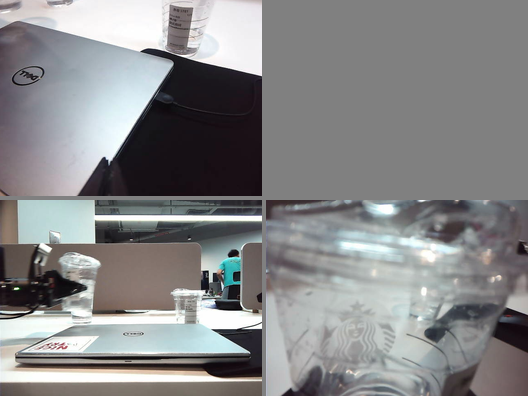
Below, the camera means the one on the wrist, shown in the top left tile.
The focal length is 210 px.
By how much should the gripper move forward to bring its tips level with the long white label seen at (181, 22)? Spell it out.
twenty-three centimetres
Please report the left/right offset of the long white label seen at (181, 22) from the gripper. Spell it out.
eight centimetres to the right
